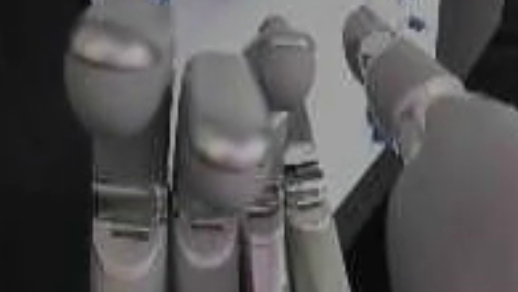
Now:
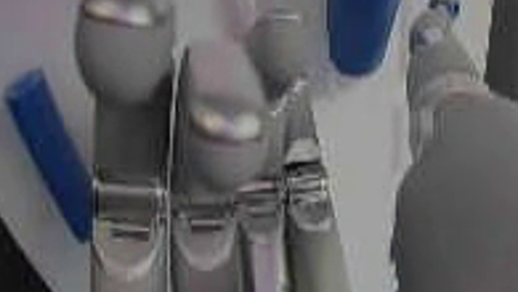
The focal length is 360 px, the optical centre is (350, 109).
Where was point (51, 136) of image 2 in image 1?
out of view
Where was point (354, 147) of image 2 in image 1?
[331, 0]
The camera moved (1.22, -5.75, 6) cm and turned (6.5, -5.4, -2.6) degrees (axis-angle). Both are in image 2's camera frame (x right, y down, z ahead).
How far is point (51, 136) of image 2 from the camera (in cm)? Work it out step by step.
Match in image 1: out of view, so can't triangulate
Depth ≈ 8.7 cm
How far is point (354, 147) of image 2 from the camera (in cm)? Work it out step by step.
Match in image 1: (331, 0)
Lens distortion: too large to triangulate
Depth ≈ 23.2 cm
